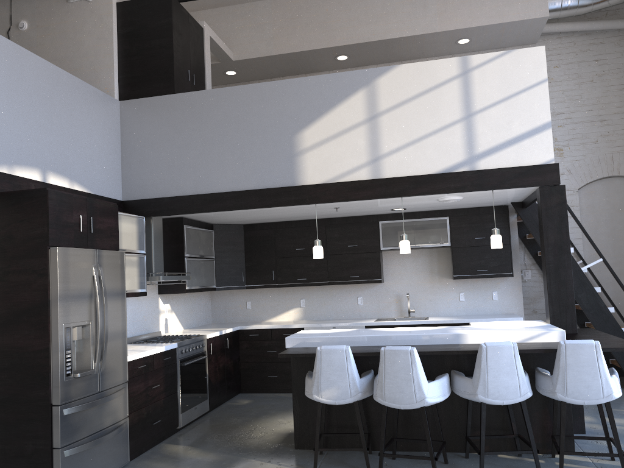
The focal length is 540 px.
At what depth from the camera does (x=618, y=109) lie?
731 cm

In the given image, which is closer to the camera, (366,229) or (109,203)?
(109,203)

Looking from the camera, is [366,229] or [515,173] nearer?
[515,173]

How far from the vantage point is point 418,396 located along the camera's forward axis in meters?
3.80

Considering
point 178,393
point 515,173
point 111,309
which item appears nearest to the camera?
point 111,309

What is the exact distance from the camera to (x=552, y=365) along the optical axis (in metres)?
4.27

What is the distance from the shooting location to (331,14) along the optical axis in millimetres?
7402

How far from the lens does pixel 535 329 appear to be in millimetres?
4388

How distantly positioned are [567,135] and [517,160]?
3046mm

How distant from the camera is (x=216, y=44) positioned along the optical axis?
23.4ft

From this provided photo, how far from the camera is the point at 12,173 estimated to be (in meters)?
4.29

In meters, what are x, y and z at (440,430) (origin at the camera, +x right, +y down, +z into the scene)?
(0.99, 1.45, 4.15)

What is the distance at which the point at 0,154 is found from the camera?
4.19 m

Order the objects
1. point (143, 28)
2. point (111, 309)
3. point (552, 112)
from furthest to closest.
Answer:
point (552, 112), point (143, 28), point (111, 309)

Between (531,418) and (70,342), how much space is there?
354 cm

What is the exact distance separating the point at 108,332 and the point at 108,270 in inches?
19.3

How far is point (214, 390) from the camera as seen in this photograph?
20.6 ft

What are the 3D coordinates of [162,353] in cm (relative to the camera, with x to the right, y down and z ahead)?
(-142, 105, 514)

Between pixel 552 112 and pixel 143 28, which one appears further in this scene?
pixel 552 112

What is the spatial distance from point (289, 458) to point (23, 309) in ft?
7.69

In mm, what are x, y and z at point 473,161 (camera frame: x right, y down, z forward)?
(1511, -752, 5045)

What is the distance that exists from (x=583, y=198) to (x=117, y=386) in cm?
635

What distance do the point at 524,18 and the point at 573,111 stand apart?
4.89 feet
